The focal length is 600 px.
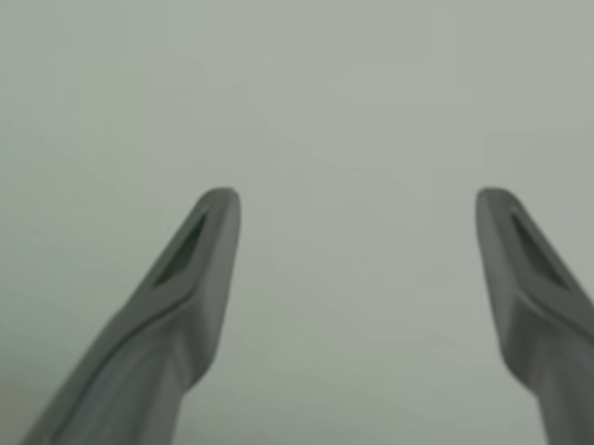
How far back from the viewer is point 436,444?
599 mm

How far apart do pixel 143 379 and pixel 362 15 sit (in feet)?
1.564

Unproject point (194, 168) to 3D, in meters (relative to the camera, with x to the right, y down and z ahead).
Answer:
(-0.094, -0.051, 0.556)

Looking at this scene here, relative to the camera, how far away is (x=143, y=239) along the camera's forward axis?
58.0 cm

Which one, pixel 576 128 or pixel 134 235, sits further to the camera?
pixel 134 235

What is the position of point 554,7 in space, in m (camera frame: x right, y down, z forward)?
(0.220, -0.184, 0.478)

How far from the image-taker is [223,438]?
62.5 centimetres

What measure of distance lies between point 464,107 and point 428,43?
65mm

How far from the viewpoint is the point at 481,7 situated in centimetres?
48.6

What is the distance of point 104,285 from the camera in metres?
0.599

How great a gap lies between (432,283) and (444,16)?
0.798 feet

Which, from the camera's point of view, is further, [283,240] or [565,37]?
[283,240]

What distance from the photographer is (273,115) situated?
1.748 feet

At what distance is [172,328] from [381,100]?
1.521 ft

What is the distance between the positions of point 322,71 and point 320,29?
0.118ft

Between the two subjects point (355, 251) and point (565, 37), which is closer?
point (565, 37)

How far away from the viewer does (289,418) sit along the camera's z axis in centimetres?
61.2

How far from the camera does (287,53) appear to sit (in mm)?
517

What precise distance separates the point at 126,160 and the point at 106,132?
3.1 centimetres

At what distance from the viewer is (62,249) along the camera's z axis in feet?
1.952

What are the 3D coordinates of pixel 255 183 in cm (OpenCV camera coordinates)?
(-3.8, -3.8, 55.1)
